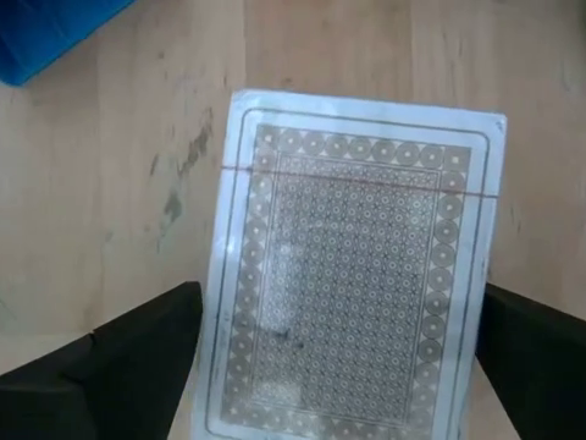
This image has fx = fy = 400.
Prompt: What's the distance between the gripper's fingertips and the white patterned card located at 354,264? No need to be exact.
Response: Around 0.02 meters.

